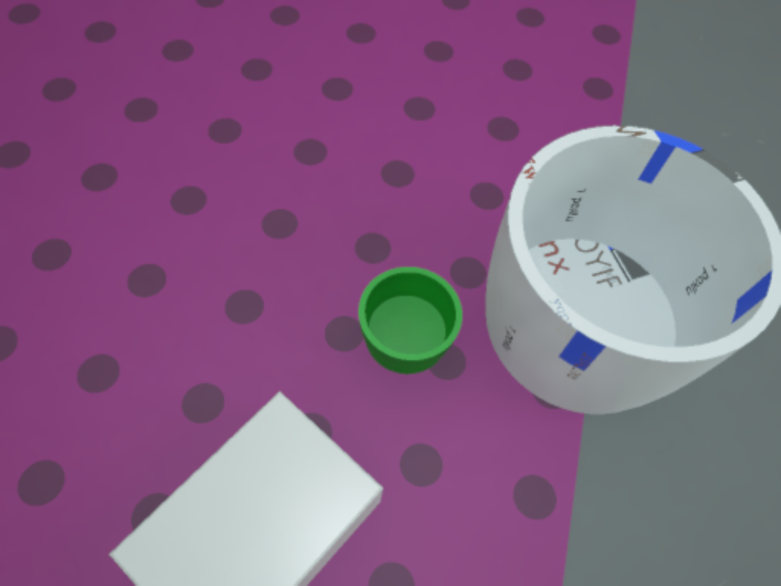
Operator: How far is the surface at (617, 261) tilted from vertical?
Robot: 89 deg.
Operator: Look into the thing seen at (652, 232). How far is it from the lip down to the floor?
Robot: 6.1 centimetres.
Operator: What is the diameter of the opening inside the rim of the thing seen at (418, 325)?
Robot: 3.4 centimetres.
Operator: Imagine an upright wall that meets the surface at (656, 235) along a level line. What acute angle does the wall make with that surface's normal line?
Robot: 84 deg.
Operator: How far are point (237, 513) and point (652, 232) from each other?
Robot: 19.2 centimetres.
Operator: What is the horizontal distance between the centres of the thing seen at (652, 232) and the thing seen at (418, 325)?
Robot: 7.4 centimetres.
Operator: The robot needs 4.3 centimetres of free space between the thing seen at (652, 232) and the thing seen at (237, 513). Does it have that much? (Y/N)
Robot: Y.
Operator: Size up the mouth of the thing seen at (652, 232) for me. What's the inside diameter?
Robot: 8.2 centimetres.
